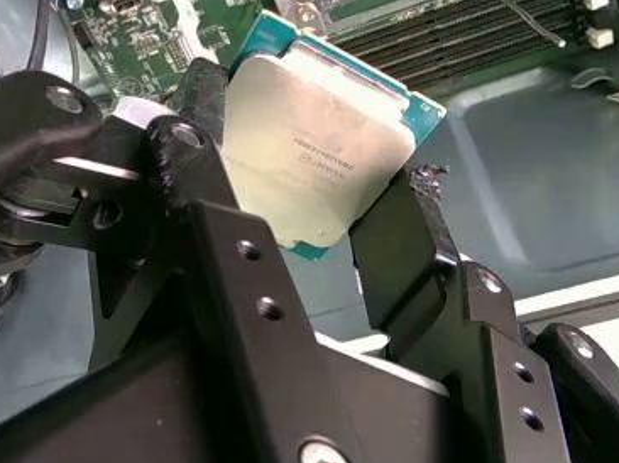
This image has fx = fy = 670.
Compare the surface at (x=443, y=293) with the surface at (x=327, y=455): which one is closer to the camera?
The surface at (x=327, y=455).
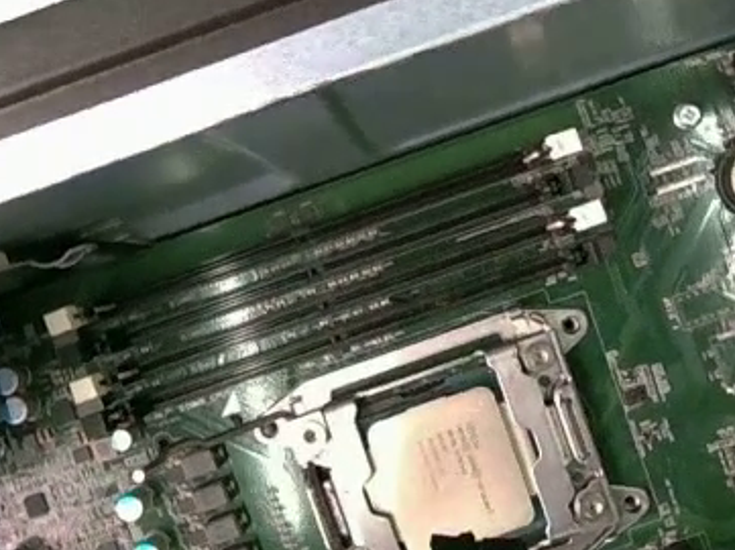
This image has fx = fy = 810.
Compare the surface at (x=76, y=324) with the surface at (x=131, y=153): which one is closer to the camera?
The surface at (x=131, y=153).
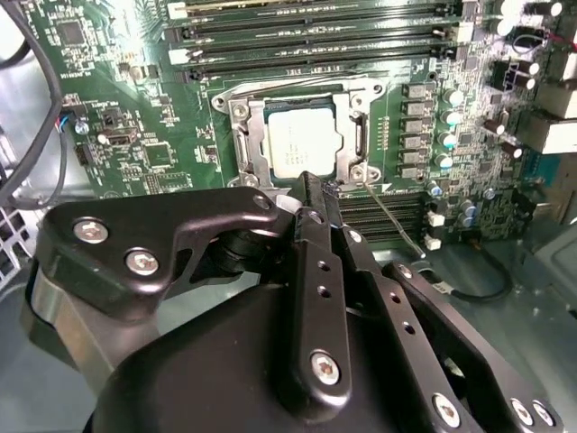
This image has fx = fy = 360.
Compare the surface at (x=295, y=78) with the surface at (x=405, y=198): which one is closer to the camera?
The surface at (x=295, y=78).
